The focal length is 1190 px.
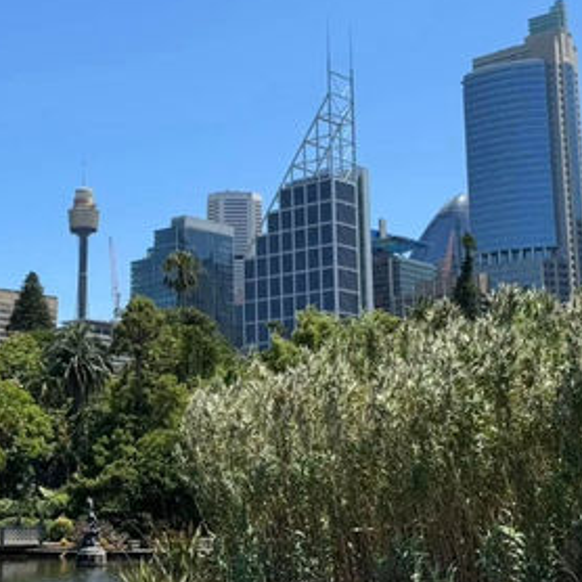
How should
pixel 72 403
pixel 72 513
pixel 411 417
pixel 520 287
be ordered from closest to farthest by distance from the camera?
1. pixel 411 417
2. pixel 520 287
3. pixel 72 513
4. pixel 72 403

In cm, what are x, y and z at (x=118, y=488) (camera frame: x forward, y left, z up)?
(5259, 763, -870)

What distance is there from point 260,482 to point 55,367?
54.7 m

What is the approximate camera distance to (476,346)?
1968 centimetres

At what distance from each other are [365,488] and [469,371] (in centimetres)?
264

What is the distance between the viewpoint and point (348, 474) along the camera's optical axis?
20000mm

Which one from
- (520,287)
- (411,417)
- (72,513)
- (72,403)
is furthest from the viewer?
(72,403)

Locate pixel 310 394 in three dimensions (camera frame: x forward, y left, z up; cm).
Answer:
(2108, -33, -181)

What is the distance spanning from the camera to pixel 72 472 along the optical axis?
65.7 m

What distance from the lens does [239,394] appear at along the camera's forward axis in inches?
900

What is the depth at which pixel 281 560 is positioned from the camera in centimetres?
2114

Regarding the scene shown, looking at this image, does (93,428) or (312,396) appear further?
(93,428)

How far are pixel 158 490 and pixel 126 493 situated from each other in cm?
143

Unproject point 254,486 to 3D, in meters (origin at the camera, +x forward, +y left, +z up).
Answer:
(21.07, 0.66, -3.42)

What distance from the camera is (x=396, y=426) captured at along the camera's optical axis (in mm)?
19371

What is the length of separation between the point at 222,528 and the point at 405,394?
4.63 meters

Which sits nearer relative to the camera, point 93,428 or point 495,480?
point 495,480

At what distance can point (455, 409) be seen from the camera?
1907cm

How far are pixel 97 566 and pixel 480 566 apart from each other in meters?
27.5

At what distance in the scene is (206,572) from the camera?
850 inches

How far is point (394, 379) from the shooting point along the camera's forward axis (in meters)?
19.8

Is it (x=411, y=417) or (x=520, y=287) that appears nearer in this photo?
(x=411, y=417)

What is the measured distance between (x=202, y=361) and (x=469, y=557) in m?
44.5
